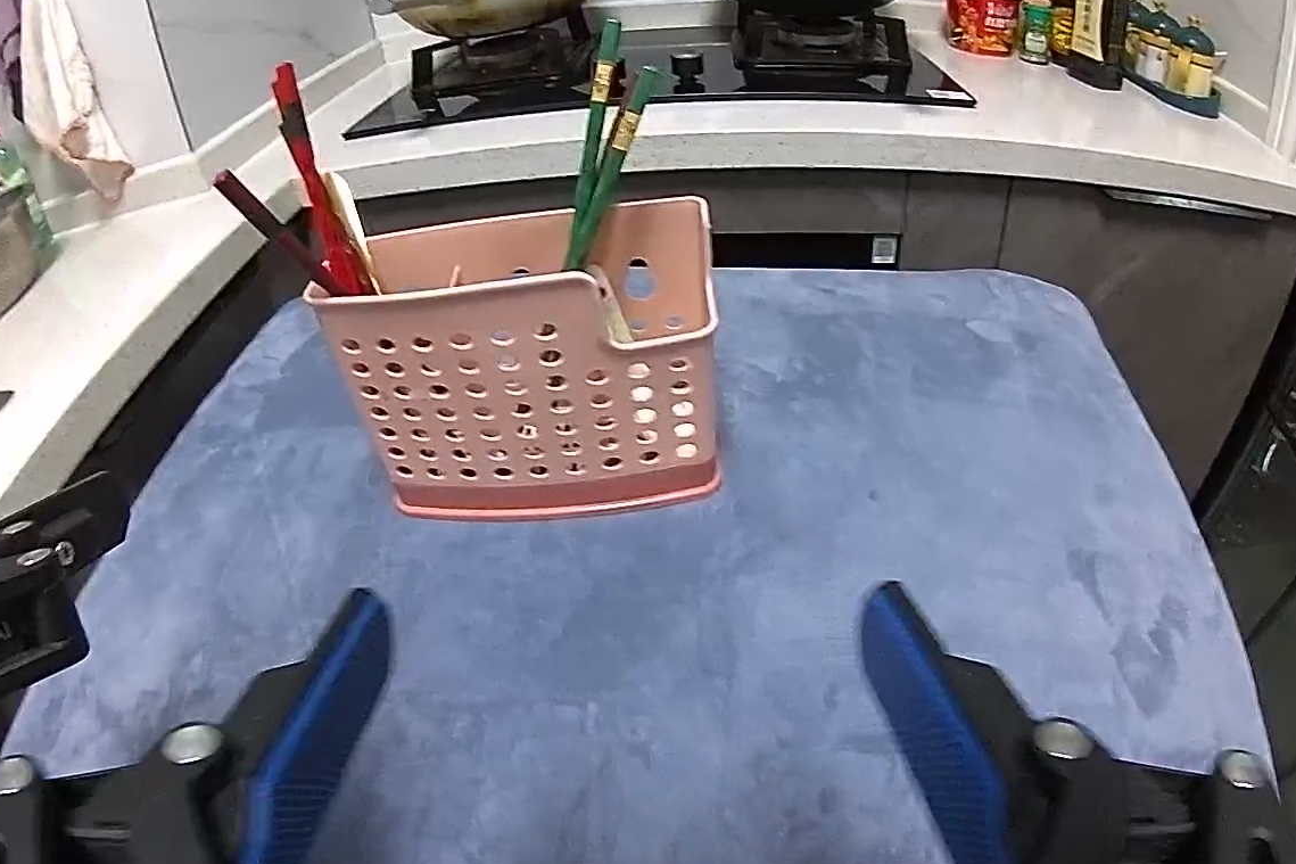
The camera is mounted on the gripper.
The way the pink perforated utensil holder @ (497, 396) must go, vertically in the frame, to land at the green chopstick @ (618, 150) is up.
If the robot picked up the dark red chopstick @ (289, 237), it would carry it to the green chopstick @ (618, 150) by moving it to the right in the frame.
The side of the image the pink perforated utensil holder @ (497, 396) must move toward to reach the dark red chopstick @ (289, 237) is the left.
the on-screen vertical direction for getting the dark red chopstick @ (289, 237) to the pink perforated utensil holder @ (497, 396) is down
